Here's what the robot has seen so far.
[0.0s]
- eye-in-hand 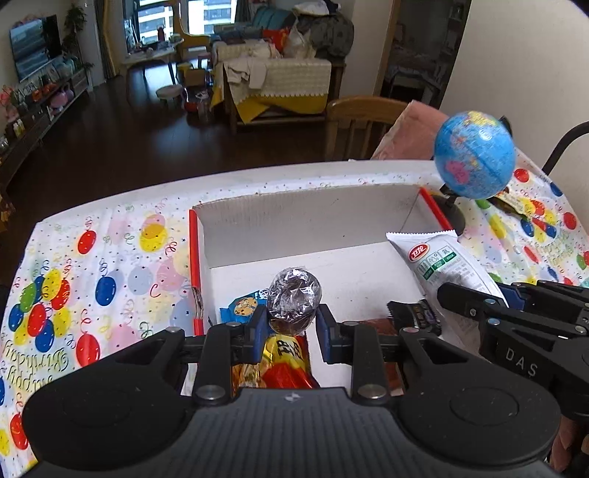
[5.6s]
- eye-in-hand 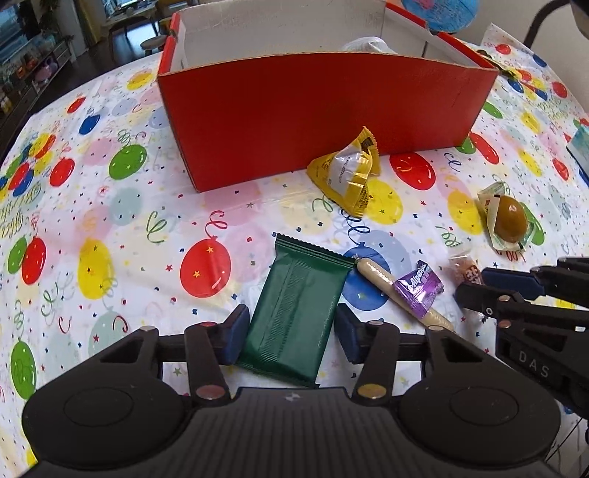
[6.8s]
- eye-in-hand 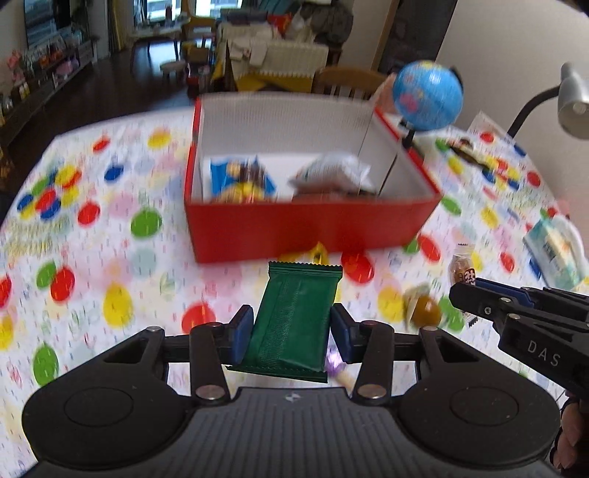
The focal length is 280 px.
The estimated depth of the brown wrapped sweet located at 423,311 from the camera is 0.281 metres.
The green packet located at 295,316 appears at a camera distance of 0.148 metres.
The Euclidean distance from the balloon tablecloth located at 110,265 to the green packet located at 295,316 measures 0.256 metres.
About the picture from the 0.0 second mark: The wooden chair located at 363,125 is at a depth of 0.788 metres.
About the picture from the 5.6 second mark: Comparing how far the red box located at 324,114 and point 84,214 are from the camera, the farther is point 84,214.
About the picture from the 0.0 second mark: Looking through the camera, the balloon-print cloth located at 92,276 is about 0.317 metres away.
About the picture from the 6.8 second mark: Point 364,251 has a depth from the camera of 0.349 metres.
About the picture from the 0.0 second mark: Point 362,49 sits 1.573 metres from the camera.
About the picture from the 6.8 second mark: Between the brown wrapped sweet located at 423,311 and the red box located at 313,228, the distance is 0.157 metres.
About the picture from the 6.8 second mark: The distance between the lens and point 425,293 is 0.298 metres.
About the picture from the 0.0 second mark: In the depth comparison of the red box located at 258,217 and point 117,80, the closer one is the red box located at 258,217.
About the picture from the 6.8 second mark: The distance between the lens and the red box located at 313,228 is 0.278 metres.
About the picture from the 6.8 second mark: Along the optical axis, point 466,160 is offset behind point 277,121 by 0.174 metres.
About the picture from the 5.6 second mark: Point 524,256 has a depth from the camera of 0.189 metres.
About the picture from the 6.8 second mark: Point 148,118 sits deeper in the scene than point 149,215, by 0.141 metres.
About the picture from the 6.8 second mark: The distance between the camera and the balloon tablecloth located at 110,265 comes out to 0.280 metres.
